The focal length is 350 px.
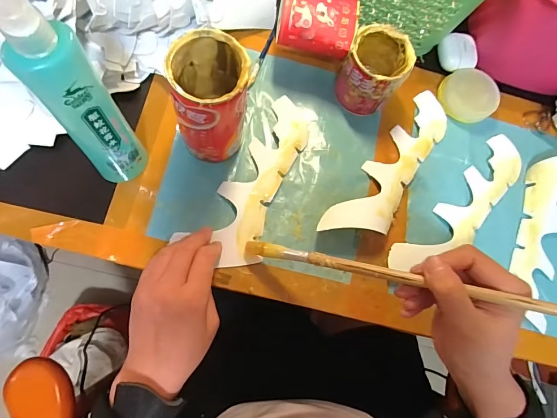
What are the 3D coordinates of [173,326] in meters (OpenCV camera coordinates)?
(-0.087, 0.098, 0.286)

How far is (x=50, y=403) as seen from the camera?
38.7cm

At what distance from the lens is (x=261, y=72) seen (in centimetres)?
41.6

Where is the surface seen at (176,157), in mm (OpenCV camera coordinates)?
(-111, -55, 378)

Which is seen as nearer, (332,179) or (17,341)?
(332,179)

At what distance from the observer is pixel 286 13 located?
34.9 centimetres

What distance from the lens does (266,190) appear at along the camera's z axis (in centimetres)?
37.7

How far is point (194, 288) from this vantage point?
0.294 metres

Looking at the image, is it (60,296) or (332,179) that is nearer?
(332,179)

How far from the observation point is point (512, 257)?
0.409m

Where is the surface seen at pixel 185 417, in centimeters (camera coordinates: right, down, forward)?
(-18.2, 40.8, 66.7)

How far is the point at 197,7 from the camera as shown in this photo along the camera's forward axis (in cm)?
35.8

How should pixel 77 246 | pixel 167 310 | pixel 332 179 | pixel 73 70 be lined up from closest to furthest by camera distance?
1. pixel 73 70
2. pixel 167 310
3. pixel 77 246
4. pixel 332 179

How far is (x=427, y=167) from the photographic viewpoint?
16.60 inches

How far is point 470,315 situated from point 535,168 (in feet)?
0.919

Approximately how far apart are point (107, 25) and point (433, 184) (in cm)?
38.6

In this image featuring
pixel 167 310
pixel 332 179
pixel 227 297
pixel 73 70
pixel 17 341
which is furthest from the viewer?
pixel 17 341

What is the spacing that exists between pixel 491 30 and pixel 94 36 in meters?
0.443

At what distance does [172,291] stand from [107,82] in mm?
246

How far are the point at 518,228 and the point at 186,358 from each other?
1.310 feet

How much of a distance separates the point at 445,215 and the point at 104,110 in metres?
0.364

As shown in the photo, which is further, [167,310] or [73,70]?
[167,310]

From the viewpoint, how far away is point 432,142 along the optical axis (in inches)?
16.74
